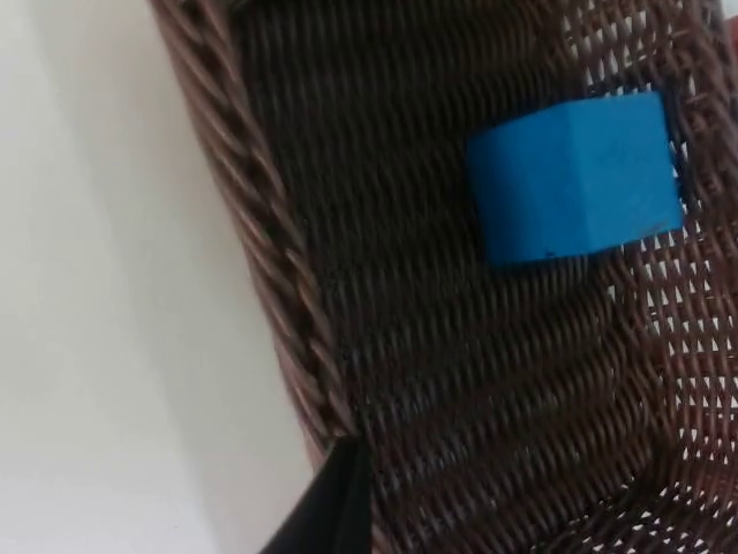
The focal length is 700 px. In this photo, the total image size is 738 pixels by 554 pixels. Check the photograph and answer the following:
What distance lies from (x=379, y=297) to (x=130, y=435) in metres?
0.096

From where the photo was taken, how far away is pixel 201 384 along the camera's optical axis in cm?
24.0

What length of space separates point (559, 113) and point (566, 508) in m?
0.159

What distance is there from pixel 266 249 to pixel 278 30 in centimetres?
10.2

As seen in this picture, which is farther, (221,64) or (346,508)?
(221,64)

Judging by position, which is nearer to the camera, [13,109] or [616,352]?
[13,109]

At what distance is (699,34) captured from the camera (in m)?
0.256

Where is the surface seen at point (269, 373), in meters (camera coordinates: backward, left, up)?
(-0.251, 0.037, -0.030)

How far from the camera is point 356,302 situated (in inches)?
9.97

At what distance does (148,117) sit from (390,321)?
10.9 centimetres

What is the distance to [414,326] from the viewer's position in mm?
263

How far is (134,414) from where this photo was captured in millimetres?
231

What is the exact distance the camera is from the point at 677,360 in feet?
0.965

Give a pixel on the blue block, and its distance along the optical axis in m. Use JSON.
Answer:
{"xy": [570, 180], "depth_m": 0.229}

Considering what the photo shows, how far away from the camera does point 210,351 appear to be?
24.2cm

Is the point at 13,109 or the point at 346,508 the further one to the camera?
the point at 13,109

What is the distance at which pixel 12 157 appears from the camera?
21.9 cm

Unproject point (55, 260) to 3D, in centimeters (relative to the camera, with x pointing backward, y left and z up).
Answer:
(-22.3, 9.9, 0.9)
